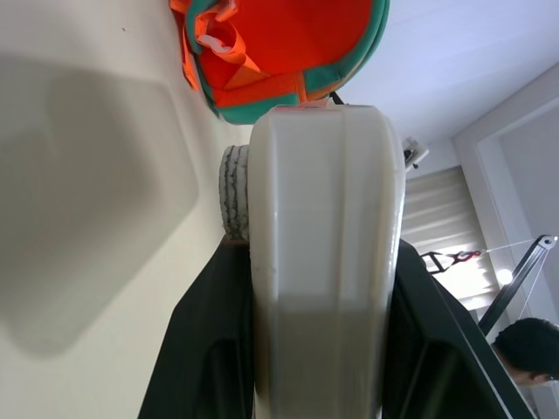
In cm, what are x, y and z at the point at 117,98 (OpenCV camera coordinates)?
(-8.0, -5.6, 16.8)

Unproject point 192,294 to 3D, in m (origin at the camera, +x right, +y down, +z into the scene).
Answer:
(-0.016, 0.015, 0.063)

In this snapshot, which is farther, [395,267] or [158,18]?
[158,18]

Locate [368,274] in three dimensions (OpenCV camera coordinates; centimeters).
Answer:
(1.6, 1.1, 6.1)

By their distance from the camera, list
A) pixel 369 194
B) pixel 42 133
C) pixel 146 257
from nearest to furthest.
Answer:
pixel 369 194 → pixel 42 133 → pixel 146 257

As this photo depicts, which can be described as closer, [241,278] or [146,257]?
[241,278]

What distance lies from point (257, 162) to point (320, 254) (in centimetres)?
2.0

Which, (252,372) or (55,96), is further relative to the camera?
(55,96)

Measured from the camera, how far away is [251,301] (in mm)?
63

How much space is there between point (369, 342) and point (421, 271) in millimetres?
17

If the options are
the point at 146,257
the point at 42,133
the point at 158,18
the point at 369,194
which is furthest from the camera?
the point at 158,18

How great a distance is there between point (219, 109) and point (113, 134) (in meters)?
0.175

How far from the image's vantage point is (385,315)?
0.063 meters

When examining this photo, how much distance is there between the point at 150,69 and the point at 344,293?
0.202 meters

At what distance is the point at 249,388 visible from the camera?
63mm

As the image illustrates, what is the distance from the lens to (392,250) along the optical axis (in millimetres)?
62

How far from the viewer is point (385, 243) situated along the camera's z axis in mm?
61

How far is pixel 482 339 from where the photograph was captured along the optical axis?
0.057 metres

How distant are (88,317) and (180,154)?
0.136 metres

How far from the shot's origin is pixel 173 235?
0.648 feet

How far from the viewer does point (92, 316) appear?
12.0 cm

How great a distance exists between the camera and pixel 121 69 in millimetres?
176

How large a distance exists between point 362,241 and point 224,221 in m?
0.029
